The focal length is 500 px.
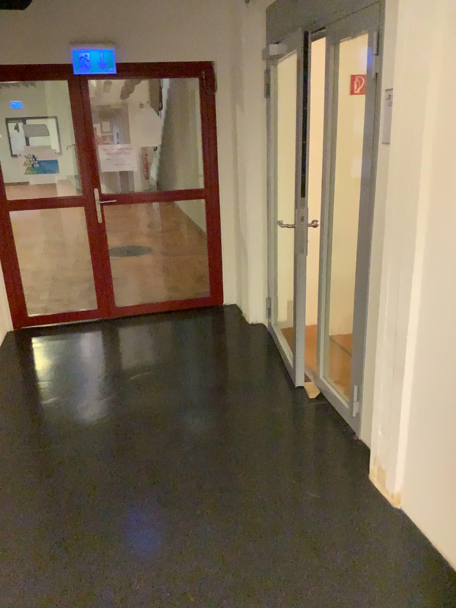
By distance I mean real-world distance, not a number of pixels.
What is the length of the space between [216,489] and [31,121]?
316cm

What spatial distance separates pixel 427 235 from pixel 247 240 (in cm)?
259

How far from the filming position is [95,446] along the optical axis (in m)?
2.69

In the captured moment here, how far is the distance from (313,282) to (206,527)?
1.52 meters

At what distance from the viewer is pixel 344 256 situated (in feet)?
9.97

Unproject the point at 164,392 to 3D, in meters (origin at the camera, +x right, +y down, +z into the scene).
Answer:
(-0.41, 0.61, 3.25)

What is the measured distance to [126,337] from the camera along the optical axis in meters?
4.14

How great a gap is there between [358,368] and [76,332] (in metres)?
2.53

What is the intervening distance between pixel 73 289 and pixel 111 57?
1956 mm

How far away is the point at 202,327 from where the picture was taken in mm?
4273

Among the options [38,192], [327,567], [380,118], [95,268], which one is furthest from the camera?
[95,268]

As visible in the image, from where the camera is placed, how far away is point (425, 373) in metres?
1.89

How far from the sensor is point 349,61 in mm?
2629

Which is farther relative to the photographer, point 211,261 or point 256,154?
point 211,261

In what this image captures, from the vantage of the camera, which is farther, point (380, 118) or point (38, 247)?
point (38, 247)

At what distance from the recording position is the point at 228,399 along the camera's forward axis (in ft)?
10.3

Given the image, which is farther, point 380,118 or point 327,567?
point 380,118

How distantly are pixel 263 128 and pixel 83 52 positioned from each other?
4.85 ft

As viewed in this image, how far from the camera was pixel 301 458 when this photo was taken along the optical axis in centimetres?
254

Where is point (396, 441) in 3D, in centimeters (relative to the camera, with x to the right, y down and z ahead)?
(70, 60, 208)

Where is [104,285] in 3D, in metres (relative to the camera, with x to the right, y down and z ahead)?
(-1.08, -0.11, 4.46)

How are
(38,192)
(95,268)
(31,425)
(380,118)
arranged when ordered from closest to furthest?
(380,118), (31,425), (38,192), (95,268)

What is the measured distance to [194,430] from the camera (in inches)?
111
